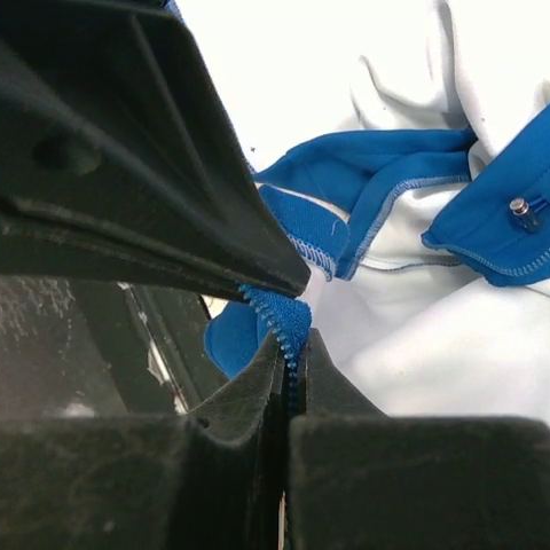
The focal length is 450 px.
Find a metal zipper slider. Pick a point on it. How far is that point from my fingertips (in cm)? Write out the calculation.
Where the fingertips would meet: pixel (299, 337), depth ≈ 14.9 cm
Metal zipper slider: pixel (521, 209), depth ≈ 24.2 cm
Ahead = object depth − fingertip depth = 24.2 − 14.9 = 9.3 cm
Right of the fingertips ≈ 11.6 cm
Down from the fingertips ≈ -5.7 cm
Total distance = √(ahead² + right² + down²) = √(9.3² + 11.6² + (-5.7)²) = 15.9 cm
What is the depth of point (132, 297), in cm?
42.7
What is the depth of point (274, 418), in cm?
7.6
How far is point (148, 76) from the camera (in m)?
0.10
